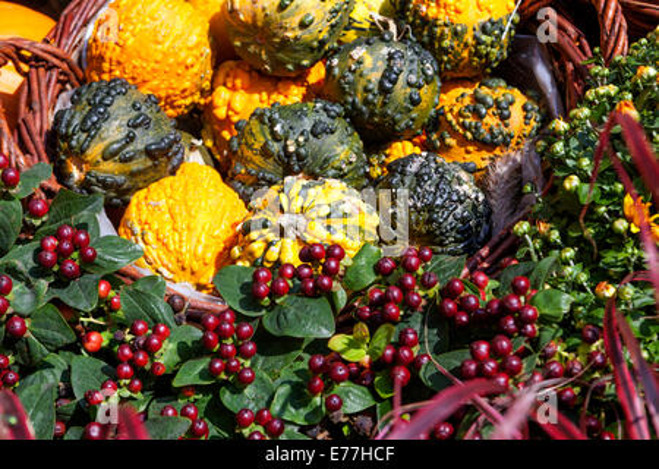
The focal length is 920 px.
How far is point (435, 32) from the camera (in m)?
0.722
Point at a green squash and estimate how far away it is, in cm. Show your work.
Pixel: (295, 147)
Opposite edges: (230, 153), (360, 141)
Size in the image = √((360 - 230)² + (153 - 141)²) = 131 px
Physical size ≈ 10.0 cm
Depth = focal length × physical size / size in the image = 920 × 10.0 / 131 = 70.2 cm
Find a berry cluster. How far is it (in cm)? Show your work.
Pixel: (397, 287)
Opposite edges: (365, 321), (431, 249)
Size in the image = √((431 - 365)² + (321 - 249)²) = 98 px
Physical size ≈ 5.8 cm
Depth = focal length × physical size / size in the image = 920 × 5.8 / 98 = 54.4 cm
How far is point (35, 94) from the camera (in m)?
0.688
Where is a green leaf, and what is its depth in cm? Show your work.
Pixel: (300, 318)
Opposite edges: (262, 320), (333, 317)
Size in the image = √((333 - 262)² + (320 - 317)²) = 71 px
Physical size ≈ 4.2 cm
Depth = focal length × physical size / size in the image = 920 × 4.2 / 71 = 54.4 cm
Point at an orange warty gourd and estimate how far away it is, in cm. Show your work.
Pixel: (185, 224)
Opposite edges: (158, 273), (214, 170)
Size in the image = √((214 - 158)² + (273 - 170)²) = 117 px
Physical size ≈ 8.6 cm
Depth = focal length × physical size / size in the image = 920 × 8.6 / 117 = 67.6 cm
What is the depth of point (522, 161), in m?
0.710
